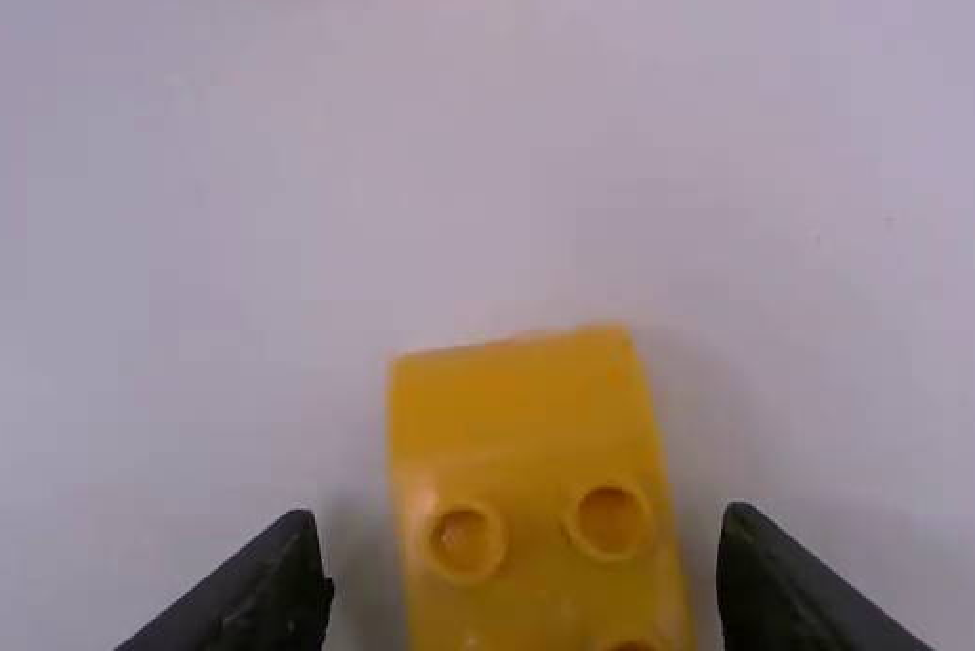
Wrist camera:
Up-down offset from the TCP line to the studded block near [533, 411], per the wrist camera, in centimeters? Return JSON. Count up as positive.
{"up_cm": 2.2}

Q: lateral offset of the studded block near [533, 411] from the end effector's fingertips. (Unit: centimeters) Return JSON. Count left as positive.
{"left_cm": -0.1}

